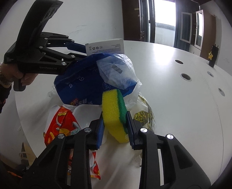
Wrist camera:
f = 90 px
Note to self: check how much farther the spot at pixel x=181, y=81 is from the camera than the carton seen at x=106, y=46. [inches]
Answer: about 5.5 in
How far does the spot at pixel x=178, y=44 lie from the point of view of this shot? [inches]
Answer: about 80.6 in
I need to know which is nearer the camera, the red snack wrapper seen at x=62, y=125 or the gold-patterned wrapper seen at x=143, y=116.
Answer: the red snack wrapper
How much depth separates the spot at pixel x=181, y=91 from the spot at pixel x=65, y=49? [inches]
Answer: about 22.5 in
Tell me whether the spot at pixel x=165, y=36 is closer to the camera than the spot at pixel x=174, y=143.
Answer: no
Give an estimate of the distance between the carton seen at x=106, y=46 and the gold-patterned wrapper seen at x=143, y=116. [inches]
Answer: about 5.6 in
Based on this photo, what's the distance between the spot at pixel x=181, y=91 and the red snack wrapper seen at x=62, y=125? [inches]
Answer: about 13.4 in
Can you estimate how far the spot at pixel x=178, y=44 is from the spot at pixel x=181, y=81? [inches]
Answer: about 113.9 in
